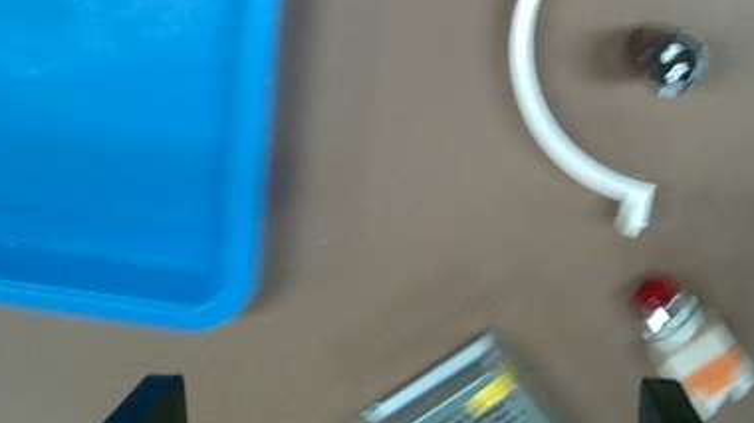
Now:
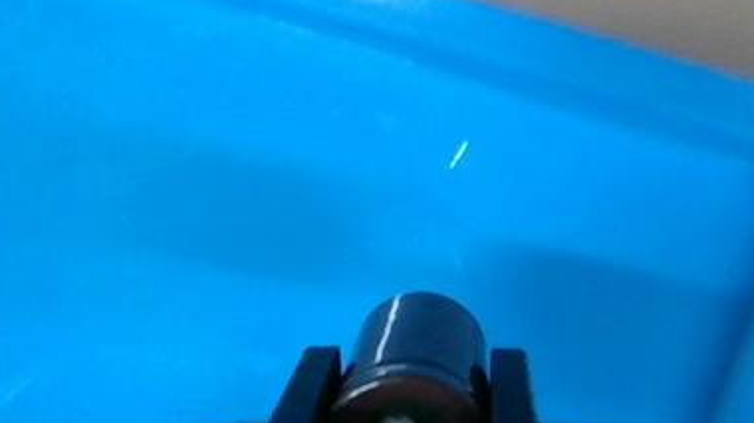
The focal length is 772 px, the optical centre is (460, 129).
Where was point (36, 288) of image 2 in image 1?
out of view
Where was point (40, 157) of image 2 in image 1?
out of view
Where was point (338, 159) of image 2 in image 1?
out of view
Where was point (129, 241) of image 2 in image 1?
out of view
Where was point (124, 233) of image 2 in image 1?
out of view
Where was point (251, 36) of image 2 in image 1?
out of view
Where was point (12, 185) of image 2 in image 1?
out of view
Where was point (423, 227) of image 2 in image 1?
out of view
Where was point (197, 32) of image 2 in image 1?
out of view
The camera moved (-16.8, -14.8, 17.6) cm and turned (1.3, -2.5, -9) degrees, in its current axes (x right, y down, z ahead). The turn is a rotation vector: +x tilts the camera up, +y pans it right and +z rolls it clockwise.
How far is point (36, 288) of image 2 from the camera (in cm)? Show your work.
In image 1: out of view, so can't triangulate
Depth by eye ~ 25.8 cm
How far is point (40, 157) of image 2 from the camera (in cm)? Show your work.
In image 1: out of view, so can't triangulate
Depth by eye ~ 24.9 cm
